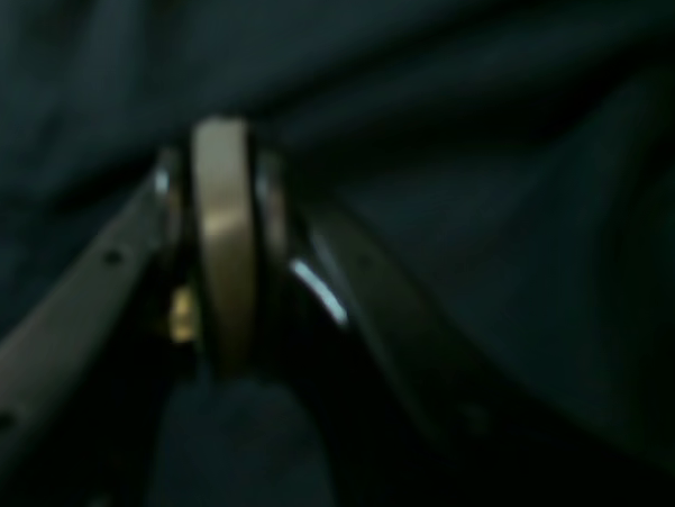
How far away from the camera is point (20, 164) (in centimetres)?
20.9

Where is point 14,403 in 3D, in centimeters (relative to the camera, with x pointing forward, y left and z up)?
(5.6, 3.1, -1.4)

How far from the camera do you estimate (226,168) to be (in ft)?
0.308

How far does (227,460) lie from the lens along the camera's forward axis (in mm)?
205

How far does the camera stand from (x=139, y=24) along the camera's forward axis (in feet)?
0.654

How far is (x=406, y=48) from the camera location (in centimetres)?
17.8

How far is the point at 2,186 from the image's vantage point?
21.2 cm

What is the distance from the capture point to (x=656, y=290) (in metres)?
0.164

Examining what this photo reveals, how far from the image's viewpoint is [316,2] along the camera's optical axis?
7.54 inches

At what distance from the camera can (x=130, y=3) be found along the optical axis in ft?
0.657
